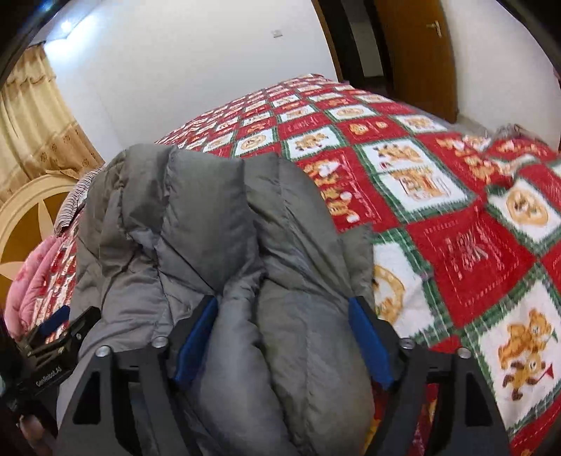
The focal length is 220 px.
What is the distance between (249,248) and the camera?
0.12 m

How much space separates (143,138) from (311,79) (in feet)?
6.68

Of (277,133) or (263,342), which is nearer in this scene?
(263,342)

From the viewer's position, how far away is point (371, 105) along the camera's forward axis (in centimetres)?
35.0

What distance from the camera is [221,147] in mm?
422

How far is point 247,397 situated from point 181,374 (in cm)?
2.7

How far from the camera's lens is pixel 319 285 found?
0.377ft

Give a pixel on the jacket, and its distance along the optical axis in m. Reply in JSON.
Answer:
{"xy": [223, 245], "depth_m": 0.118}

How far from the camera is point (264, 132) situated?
0.40 metres

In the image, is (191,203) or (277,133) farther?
(277,133)

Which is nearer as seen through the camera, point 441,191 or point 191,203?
point 191,203

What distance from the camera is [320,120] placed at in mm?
349

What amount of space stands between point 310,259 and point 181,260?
75 mm

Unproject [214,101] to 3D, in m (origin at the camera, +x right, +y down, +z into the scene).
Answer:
(-0.675, -1.381, 1.715)

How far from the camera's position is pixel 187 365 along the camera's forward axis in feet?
0.21

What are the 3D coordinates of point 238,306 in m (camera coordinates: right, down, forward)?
(-0.023, 0.033, 0.105)

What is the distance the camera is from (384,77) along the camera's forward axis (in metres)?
2.78

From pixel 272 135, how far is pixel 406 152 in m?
0.25
